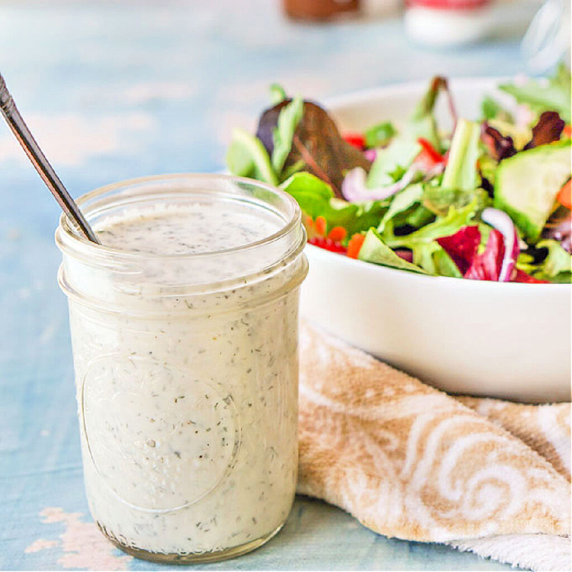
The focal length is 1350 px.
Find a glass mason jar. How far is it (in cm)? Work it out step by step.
Pixel: (187, 372)
Edges: (184, 174), (190, 561)
Size in pixels = sqrt((190 - 184)^2 + (561 - 174)^2) = 387 px
Real size ≈ 11.1 cm
Depth = focal length * real size / size in pixels = 1350 * 11.1 / 387 = 38.7 cm
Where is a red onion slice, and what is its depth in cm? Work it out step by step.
Pixel: (375, 193)
Edges: (341, 189), (412, 180)
Size in pixels = sqrt((412 - 341)^2 + (189 - 180)^2) = 72 px
Real size ≈ 2.6 cm
Depth = focal length * real size / size in pixels = 1350 * 2.6 / 72 = 48.8 cm
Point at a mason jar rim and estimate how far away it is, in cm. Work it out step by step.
Pixel: (105, 252)
Edges: (55, 233), (297, 205)
Size in pixels = sqrt((297 - 55)^2 + (233 - 205)^2) = 244 px
Real size ≈ 6.9 cm
Depth = focal length * real size / size in pixels = 1350 * 6.9 / 244 = 38.2 cm
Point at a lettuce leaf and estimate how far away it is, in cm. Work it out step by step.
Pixel: (331, 205)
Edges: (282, 183), (378, 223)
Size in pixels = sqrt((378 - 282)^2 + (223 - 183)^2) = 104 px
Real size ≈ 3.7 cm
Depth = focal length * real size / size in pixels = 1350 * 3.7 / 104 = 48.0 cm
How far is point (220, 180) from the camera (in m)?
0.420
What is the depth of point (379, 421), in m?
0.440
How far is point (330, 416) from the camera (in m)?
0.447
